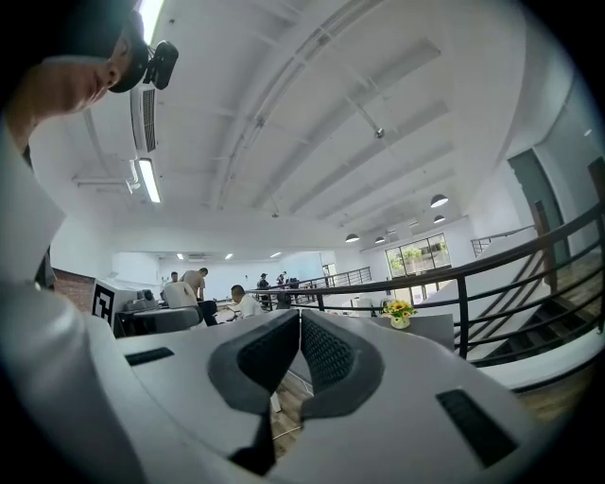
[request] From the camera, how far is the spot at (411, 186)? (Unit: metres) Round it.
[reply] ~4.84 metres
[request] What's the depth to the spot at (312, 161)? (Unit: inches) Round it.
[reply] ~139 inches
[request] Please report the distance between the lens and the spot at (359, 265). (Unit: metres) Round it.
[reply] ~6.92 metres
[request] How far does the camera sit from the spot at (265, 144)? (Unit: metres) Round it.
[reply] ~2.67 metres
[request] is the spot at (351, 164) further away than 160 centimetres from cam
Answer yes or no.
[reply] yes
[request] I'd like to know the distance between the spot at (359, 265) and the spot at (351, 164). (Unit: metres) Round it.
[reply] ~4.95 metres
